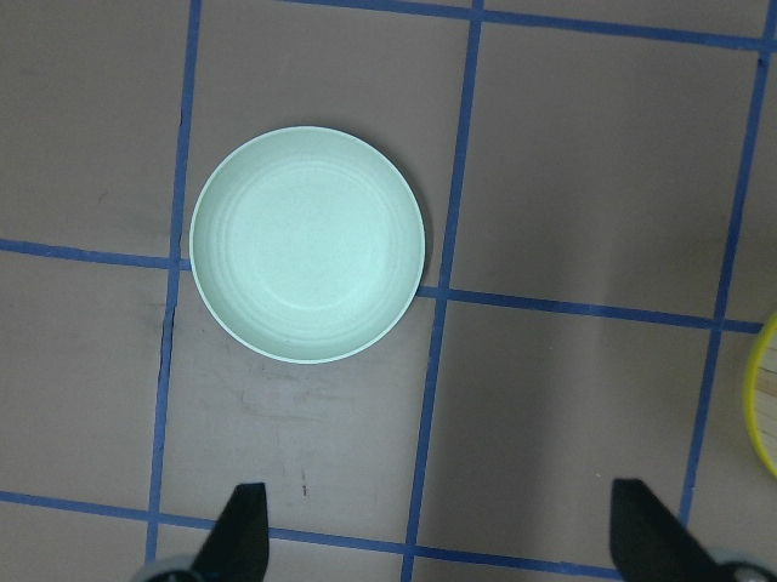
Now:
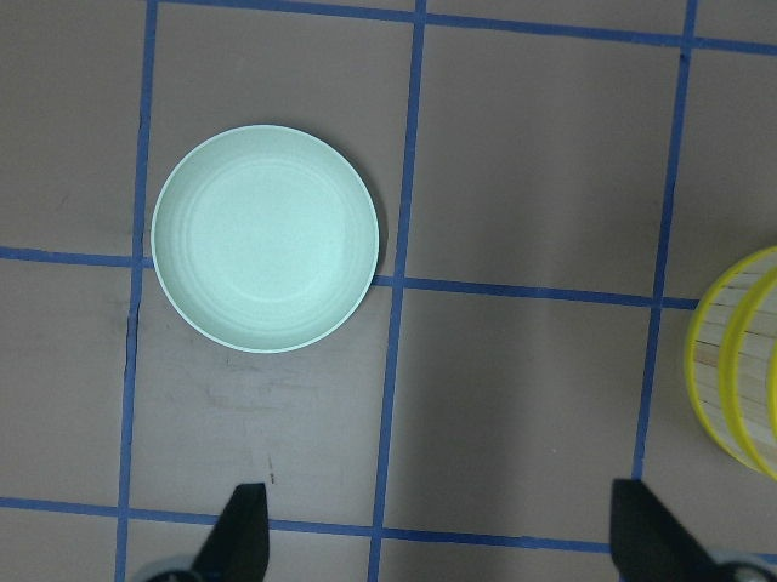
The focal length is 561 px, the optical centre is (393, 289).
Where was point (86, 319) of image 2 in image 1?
[121, 320]
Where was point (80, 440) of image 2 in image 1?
[113, 442]
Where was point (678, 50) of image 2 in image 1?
[755, 54]
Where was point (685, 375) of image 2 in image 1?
[744, 403]
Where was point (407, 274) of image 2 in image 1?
[452, 286]
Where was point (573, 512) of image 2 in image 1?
hidden
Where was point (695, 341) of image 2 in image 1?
[757, 368]
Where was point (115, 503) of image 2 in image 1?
[146, 507]
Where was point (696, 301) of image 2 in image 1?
[760, 325]
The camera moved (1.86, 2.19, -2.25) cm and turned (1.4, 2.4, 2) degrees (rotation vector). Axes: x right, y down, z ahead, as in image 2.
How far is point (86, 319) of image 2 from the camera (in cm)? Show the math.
Match in image 1: (121, 320)
Lens distortion: small
Corrected for the turn = (121, 320) rotated by (-1.4, -2.4, -2) degrees = (92, 345)
Disparity in y = 345 - 319 = 26 px
Pixels from centre = 345 - 289 = 56 px
Depth = (focal length * move down - pixels from centre * move ahead) / disparity = (561 * 2.19 - 56 * (-2.25)) / 26 = (1228.59 - (-126)) / 26 = 1354.59 / 26 = 52.1 cm
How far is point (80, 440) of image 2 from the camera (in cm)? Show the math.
Match in image 1: (113, 442)
Lens distortion: small
Corrected for the turn = (113, 442) rotated by (-1.4, -2.4, -2) degrees = (87, 471)
Disparity in y = 471 - 440 = 31 px
Pixels from centre = 471 - 289 = 182 px
Depth = (focal length * move down - pixels from centre * move ahead) / disparity = (561 * 2.19 - 182 * (-2.25)) / 31 = (1228.59 - (-409.5)) / 31 = 1638.09 / 31 = 52.8 cm
